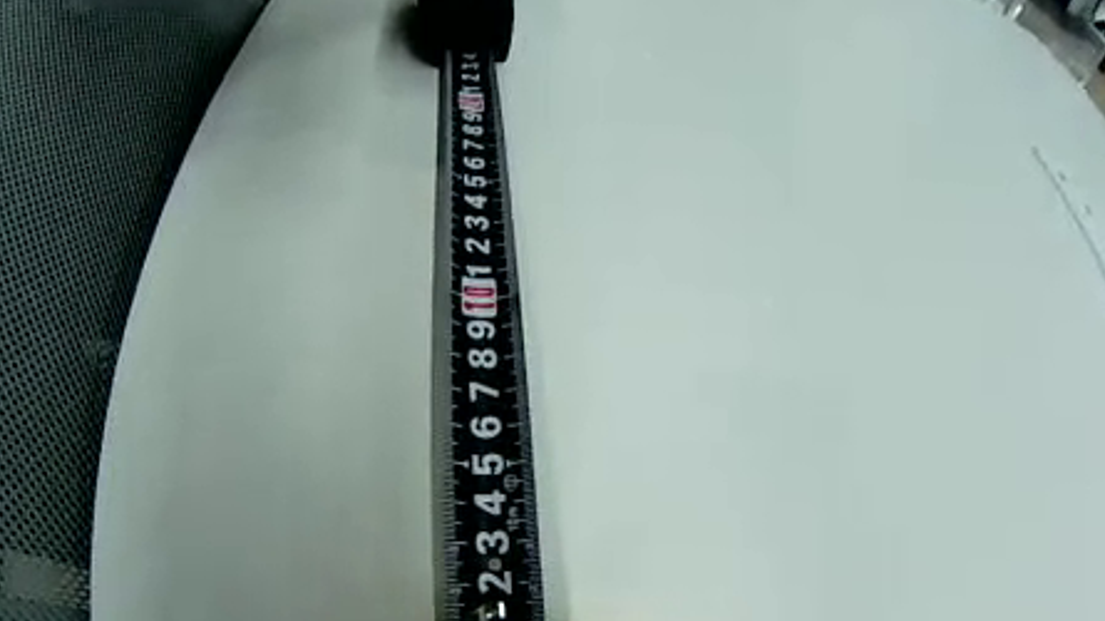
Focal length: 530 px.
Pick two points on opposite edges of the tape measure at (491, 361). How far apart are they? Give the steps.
Physical span ≈ 2.3 cm
Edges: (440, 363), (522, 361)
Span in pixels = √((522 − 440)² + (363 − 361)²) = 82 px
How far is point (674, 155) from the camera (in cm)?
19.1
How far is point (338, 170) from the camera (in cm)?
19.3
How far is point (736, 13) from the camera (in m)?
0.247
